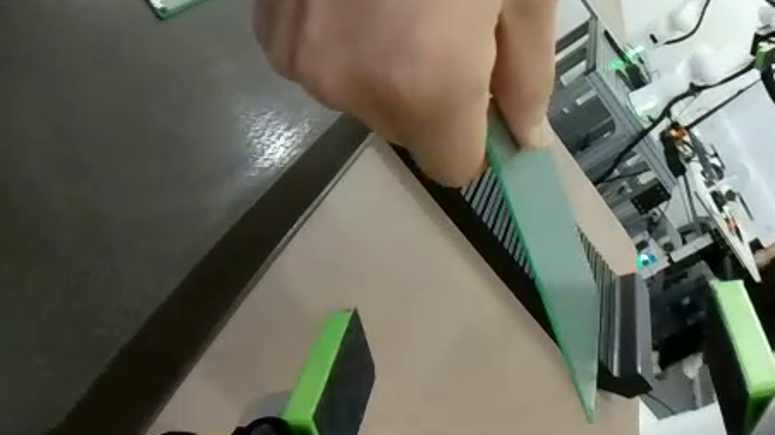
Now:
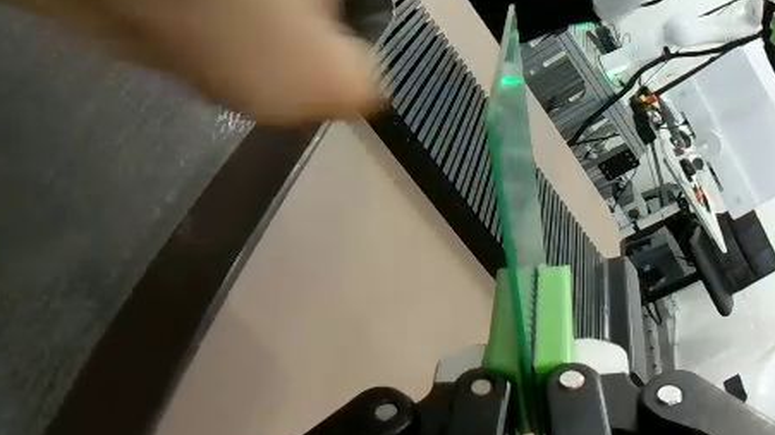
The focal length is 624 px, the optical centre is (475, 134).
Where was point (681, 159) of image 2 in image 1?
[711, 190]
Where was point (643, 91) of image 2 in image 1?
[674, 126]
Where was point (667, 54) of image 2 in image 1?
[693, 89]
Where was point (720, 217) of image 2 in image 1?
[752, 246]
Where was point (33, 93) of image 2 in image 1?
[125, 125]
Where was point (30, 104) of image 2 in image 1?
[123, 133]
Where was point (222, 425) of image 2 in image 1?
[273, 384]
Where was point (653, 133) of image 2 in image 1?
[684, 166]
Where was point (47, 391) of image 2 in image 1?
[138, 345]
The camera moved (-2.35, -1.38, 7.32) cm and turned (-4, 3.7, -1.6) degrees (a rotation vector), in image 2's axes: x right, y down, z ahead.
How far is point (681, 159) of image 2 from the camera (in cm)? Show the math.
Match in image 1: (711, 190)
Lens distortion: too large to triangulate
Estimated depth ≈ 244.5 cm
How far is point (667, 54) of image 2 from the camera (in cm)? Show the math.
Match in image 1: (693, 89)
Lens distortion: too large to triangulate
Estimated depth ≈ 222.4 cm
